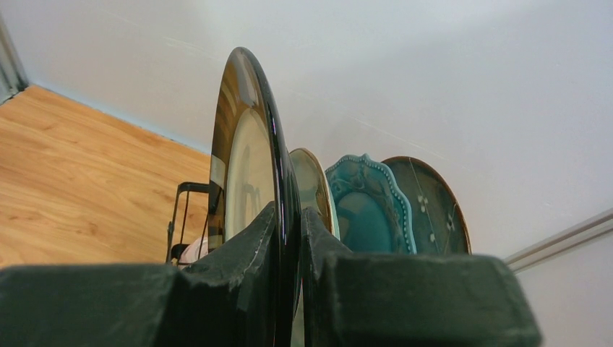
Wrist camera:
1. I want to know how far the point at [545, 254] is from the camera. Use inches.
About 26.6 inches.
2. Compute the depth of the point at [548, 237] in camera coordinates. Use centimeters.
About 67.2 centimeters.
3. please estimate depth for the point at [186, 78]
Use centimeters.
About 57.2 centimeters.
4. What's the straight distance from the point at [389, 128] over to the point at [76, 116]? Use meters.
About 0.632 meters.
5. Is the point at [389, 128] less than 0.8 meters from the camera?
Yes.
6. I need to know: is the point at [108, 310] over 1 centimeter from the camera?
Yes.
